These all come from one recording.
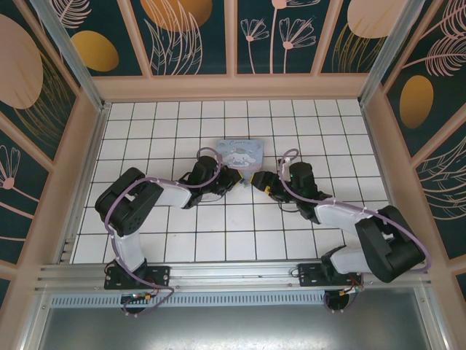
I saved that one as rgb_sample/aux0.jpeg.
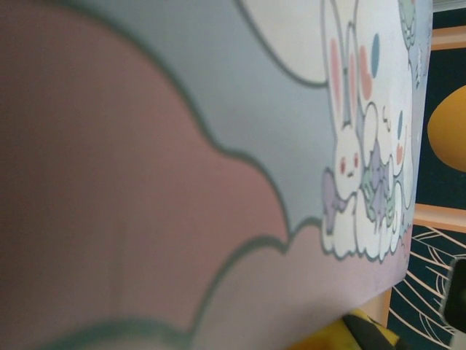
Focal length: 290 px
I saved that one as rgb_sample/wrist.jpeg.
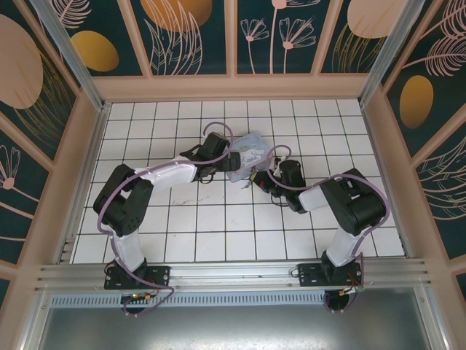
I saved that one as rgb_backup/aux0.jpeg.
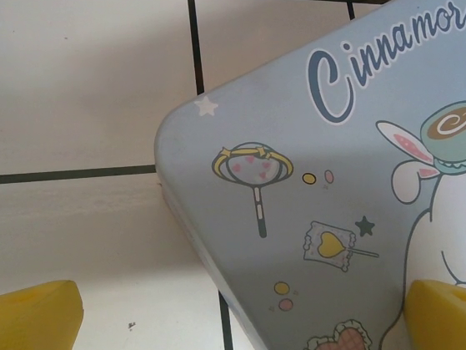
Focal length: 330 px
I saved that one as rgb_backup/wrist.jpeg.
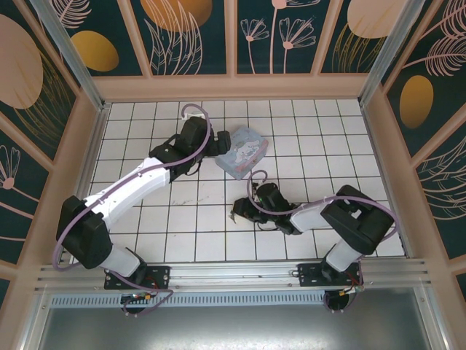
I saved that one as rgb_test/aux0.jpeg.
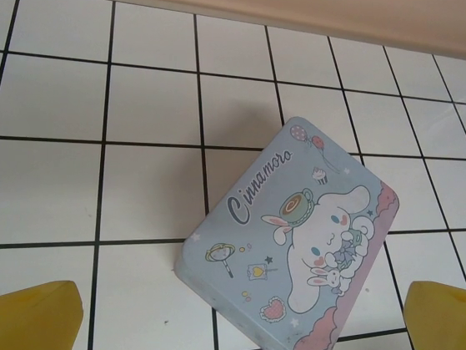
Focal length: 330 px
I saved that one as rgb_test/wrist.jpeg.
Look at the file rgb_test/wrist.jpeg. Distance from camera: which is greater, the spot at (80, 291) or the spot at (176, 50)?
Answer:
Of the two, the spot at (80, 291) and the spot at (176, 50), the farther is the spot at (176, 50).
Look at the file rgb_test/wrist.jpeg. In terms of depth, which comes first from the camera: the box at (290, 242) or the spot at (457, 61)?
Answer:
The box at (290, 242) and the spot at (457, 61) differ in depth, and the closer of them is the box at (290, 242).
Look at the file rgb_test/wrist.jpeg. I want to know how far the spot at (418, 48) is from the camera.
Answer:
Along the camera's viewing axis, the spot at (418, 48) is 0.544m out.
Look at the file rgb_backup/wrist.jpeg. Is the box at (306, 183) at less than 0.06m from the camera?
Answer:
No
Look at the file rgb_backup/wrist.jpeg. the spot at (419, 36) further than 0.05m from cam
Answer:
Yes
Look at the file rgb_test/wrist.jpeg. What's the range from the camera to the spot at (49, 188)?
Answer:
From where the picture was taken, the spot at (49, 188) is about 0.296m away.
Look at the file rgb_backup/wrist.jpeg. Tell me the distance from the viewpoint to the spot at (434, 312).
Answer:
From the look of it, the spot at (434, 312) is 0.080m from the camera.
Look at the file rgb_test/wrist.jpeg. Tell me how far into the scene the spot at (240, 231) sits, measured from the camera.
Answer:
Seen from the camera, the spot at (240, 231) lies at a depth of 0.246m.
